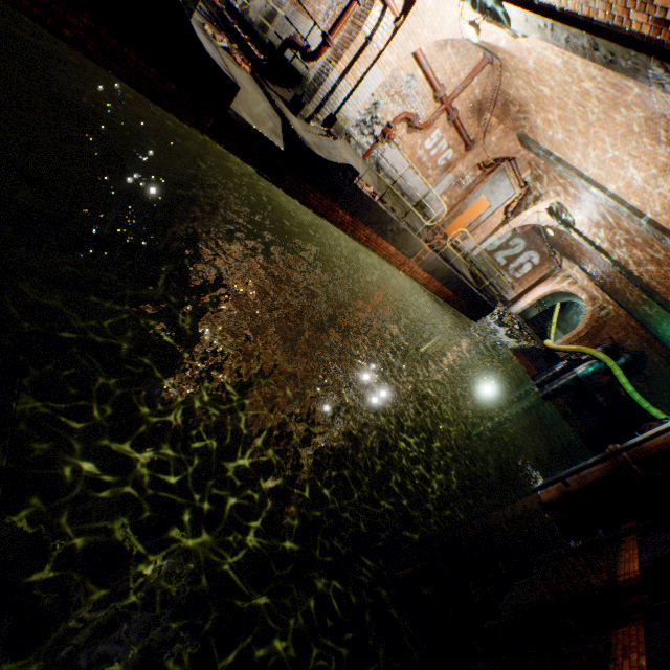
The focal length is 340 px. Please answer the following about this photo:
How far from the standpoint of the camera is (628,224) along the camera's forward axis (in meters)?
10.4

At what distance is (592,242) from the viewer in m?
13.3

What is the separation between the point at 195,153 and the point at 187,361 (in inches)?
180

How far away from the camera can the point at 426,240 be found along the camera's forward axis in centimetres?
1288

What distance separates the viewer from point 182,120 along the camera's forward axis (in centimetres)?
628

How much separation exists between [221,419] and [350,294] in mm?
6538

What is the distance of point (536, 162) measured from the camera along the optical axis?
11953 mm

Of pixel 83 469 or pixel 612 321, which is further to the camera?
pixel 612 321

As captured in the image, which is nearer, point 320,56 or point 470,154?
point 320,56

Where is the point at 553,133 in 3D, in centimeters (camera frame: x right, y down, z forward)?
(623, -575, 955)

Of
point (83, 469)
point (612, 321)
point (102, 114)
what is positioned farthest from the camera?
point (612, 321)

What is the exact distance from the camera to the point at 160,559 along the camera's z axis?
526cm

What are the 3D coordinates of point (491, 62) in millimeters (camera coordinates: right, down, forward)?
(4526, -7886, 9688)

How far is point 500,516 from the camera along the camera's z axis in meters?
7.03

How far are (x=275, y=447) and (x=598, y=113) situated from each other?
422 inches

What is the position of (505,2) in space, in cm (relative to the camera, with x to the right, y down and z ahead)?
(328, -641, 646)

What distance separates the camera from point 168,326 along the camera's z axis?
26.2 ft

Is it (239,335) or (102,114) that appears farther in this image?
(239,335)

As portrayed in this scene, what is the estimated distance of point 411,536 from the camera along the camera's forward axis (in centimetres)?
938

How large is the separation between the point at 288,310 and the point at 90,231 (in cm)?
576

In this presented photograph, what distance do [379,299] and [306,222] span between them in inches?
204

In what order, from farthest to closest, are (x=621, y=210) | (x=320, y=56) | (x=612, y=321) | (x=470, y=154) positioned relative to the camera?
(x=612, y=321) → (x=470, y=154) → (x=621, y=210) → (x=320, y=56)

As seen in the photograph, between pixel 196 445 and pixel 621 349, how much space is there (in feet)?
74.6
